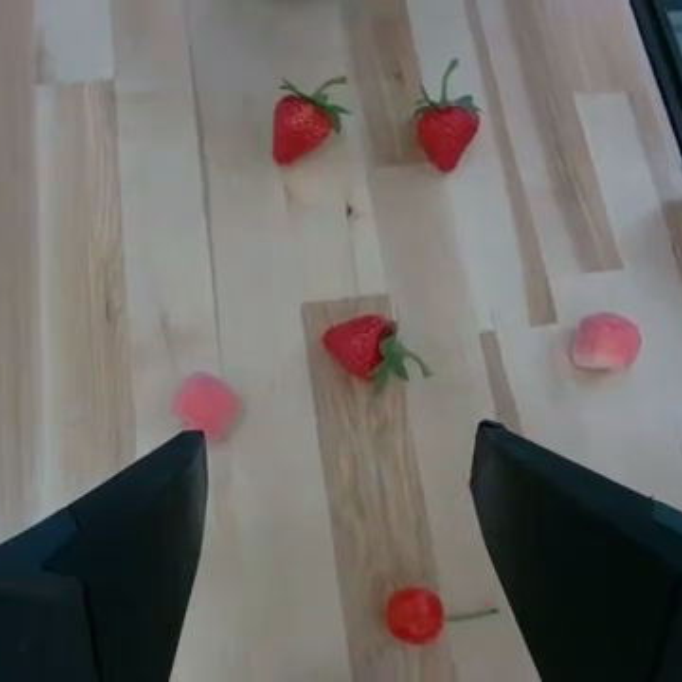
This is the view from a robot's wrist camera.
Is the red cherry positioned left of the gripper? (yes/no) No.
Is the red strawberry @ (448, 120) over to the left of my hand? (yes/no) No.
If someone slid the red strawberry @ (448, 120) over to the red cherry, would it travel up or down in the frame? Down.
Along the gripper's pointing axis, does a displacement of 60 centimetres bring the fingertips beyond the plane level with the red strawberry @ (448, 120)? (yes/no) Yes.
